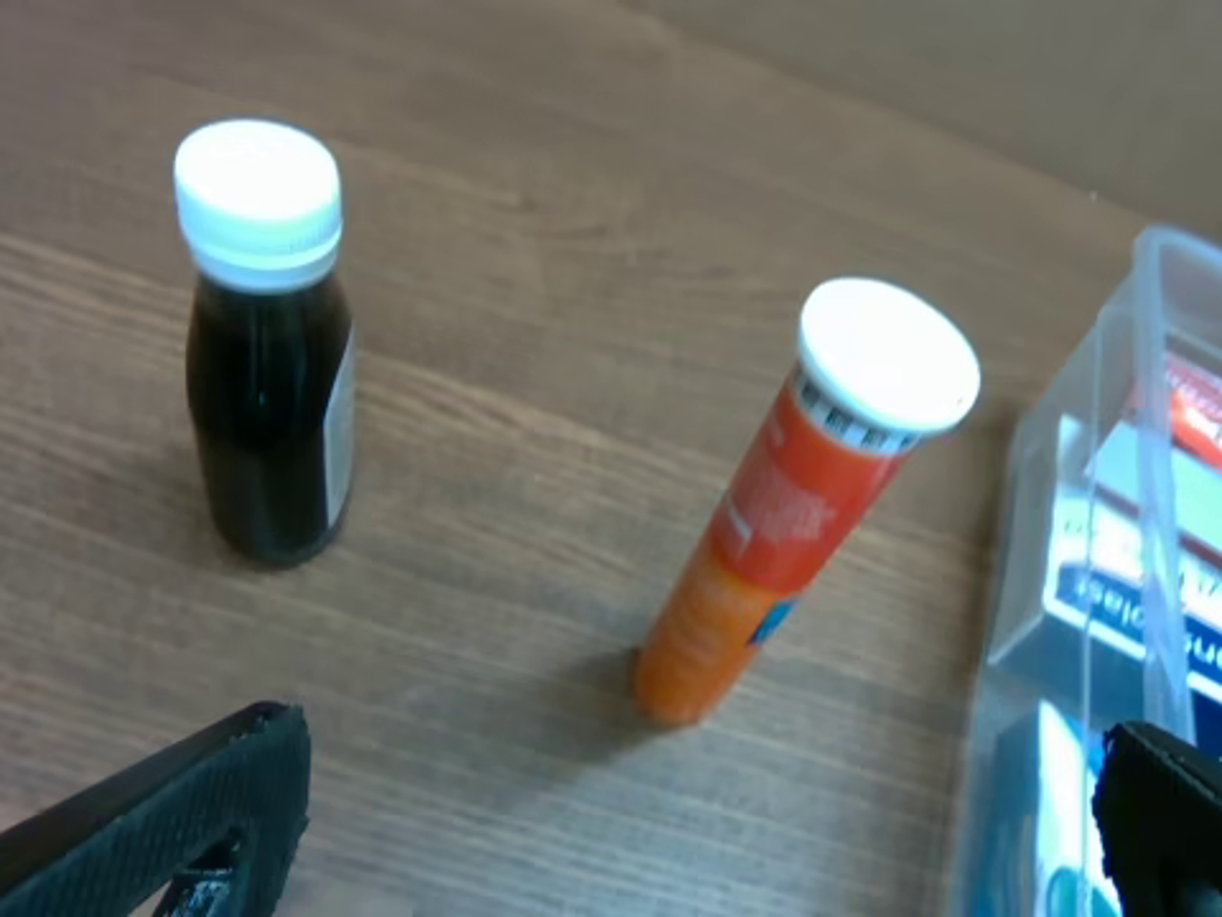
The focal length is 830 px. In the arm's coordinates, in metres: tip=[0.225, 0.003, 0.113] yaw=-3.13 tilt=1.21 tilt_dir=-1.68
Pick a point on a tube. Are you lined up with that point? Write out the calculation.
Tube: at (800, 497)
Where the gripper would land if it went straight down: below the image
Error right in the image ≈ 0.026 m
Error up in the image ≈ 0.060 m
Image right, in the arm's axes = (cos(yaw), sin(yaw)) = (cos(-3.13), sin(-3.13)) = (-1.000, -0.012)
Image up, in the arm's axes = (-sin(yaw), cos(yaw)) = (0.012, -1.000)
Move = error right * image right + error up * image up = 0.026 * (-1.000, -0.012) + 0.060 * (0.012, -1.000) = (-0.025, -0.060) m
Target = tip + move = (0.225, 0.003) + (-0.025, -0.060) = (0.200, -0.057) m
Length of the move = sqrt((-0.025)^2 + (-0.060)^2) = 0.065 m
Lined up (within 0.02 m)? 0.065 >= 0.02, so no
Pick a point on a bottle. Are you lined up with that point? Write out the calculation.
Bottle: at (268, 345)
Where the gripper would land if it went straight down: below the image
Error right in the image ≈ -0.081 m
Error up in the image ≈ 0.094 m
Image right, in the arm's axes = (cos(yaw), sin(yaw)) = (cos(-3.13), sin(-3.13)) = (-1.000, -0.012)
Image up, in the arm's axes = (-sin(yaw), cos(yaw)) = (0.012, -1.000)
Move = error right * image right + error up * image up = -0.081 * (-1.000, -0.012) + 0.094 * (0.012, -1.000) = (0.082, -0.093) m
Target = tip + move = (0.225, 0.003) + (0.082, -0.093) = (0.307, -0.090) m
Length of the move = sqrt(0.082^2 + (-0.093)^2) = 0.124 m
Lined up (within 0.02 m)? 0.124 >= 0.02, so no
